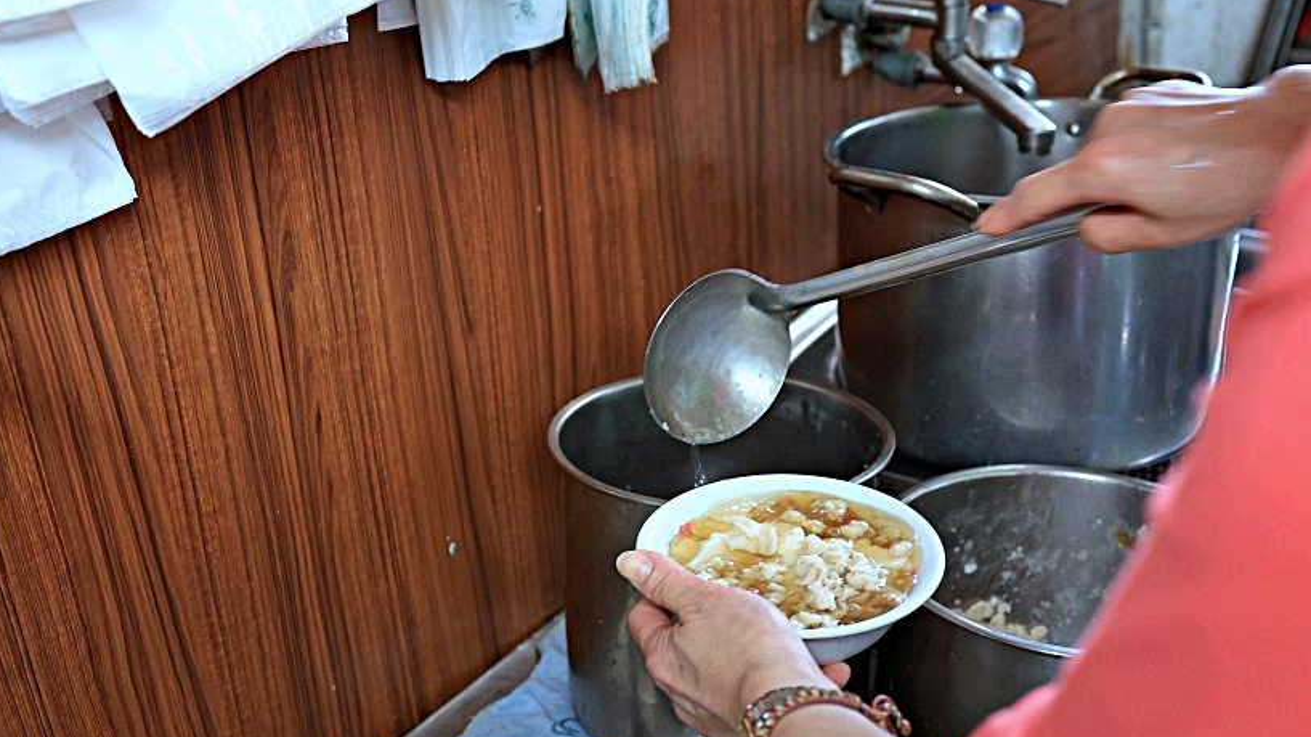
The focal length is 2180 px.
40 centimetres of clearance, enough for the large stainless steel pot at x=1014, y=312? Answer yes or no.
yes
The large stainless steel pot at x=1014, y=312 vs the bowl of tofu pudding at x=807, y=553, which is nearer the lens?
That would be the bowl of tofu pudding.
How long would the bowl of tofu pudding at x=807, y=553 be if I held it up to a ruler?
Approximately 14 centimetres.
